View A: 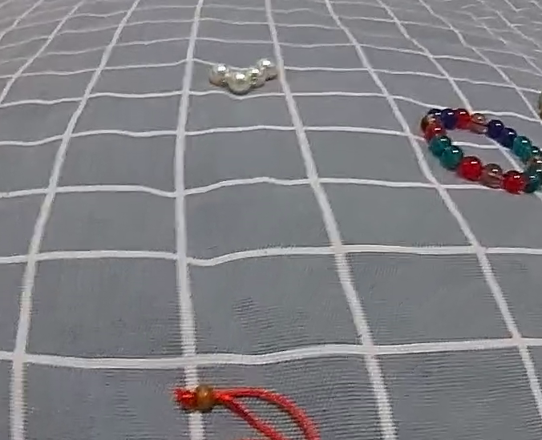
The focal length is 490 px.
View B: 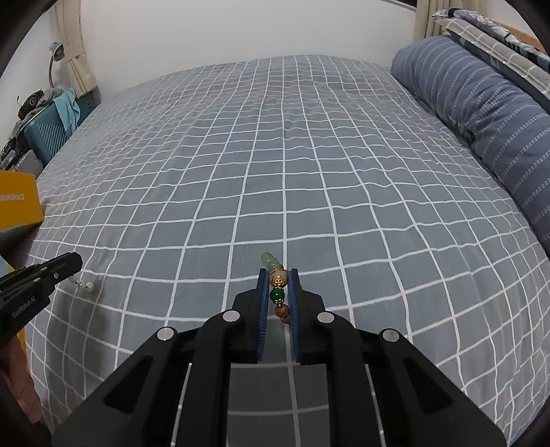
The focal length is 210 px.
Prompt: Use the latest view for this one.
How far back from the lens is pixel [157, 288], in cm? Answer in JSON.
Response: {"value_cm": 16.2}

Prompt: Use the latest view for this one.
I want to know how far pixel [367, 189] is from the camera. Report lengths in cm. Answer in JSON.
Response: {"value_cm": 24.3}

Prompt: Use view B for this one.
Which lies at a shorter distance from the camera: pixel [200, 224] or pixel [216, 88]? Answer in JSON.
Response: {"value": "pixel [200, 224]"}

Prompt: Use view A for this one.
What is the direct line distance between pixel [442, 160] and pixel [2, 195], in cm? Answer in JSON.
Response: {"value_cm": 17.5}

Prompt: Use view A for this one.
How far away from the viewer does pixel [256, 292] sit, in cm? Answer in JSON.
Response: {"value_cm": 14.2}

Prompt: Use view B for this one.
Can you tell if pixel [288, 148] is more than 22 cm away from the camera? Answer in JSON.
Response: {"value": true}

